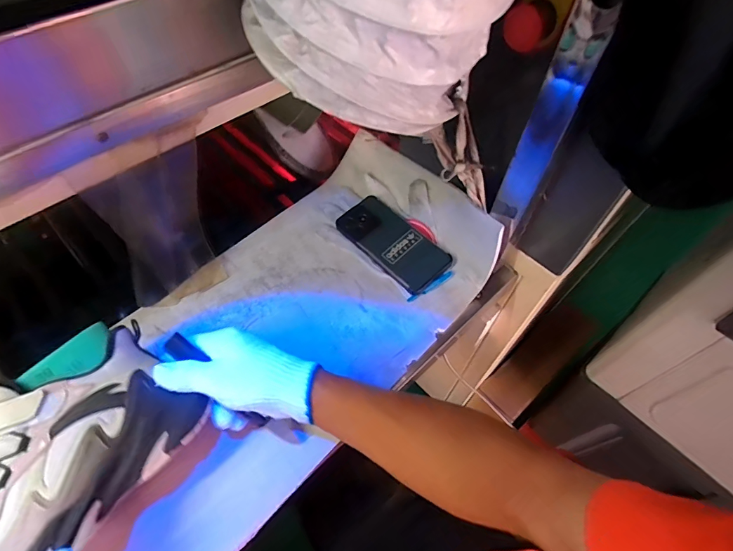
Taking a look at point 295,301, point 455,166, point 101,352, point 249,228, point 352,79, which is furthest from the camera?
point 249,228

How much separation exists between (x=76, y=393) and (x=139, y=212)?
0.189m

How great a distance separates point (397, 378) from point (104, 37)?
1.888 feet

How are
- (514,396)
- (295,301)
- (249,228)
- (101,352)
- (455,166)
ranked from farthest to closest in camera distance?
(514,396), (249,228), (295,301), (455,166), (101,352)

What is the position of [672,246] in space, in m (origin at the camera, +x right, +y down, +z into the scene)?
(0.599, -0.057, 0.831)

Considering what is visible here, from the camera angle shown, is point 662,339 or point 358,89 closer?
point 358,89

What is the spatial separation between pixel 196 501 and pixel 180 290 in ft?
0.838

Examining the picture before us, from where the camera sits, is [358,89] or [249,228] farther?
[249,228]

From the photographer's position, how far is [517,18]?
14.96 inches

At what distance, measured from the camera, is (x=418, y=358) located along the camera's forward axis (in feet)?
1.747

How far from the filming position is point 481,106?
529 millimetres

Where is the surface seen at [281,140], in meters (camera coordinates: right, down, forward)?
(-0.144, -0.226, 0.715)

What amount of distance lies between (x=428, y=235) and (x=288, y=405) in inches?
12.49

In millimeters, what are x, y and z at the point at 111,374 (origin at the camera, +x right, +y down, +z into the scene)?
(-240, 93, 398)

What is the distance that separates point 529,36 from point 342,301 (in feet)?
1.166

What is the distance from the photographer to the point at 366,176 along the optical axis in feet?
2.138

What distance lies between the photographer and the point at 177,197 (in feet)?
1.585

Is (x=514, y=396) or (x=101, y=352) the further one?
(x=514, y=396)

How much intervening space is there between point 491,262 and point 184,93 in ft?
1.312

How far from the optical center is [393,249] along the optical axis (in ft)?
1.935

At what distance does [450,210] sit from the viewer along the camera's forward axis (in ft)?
1.916

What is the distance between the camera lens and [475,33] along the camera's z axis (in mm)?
328

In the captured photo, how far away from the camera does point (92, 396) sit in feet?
1.262
